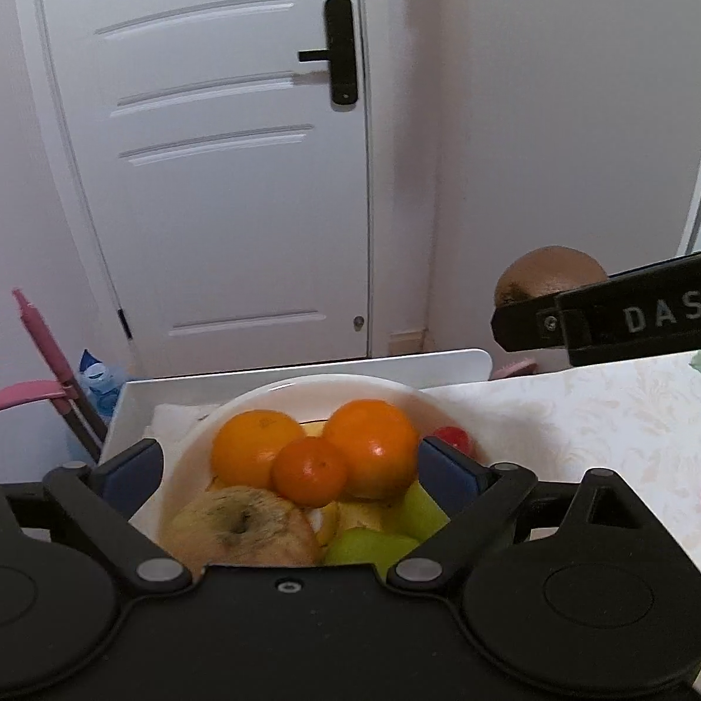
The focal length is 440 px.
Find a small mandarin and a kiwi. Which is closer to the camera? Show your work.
Small mandarin: pixel (308, 470), depth ~ 20.9 cm
Kiwi: pixel (551, 277), depth ~ 14.5 cm
Compare the depths: 14.5 < 20.9
Closer: kiwi
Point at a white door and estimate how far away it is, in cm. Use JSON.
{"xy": [208, 142], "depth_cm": 99.4}
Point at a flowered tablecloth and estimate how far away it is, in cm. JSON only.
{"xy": [590, 437], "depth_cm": 26.9}
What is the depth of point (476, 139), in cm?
79.8
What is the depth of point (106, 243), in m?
1.144
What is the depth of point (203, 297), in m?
1.290
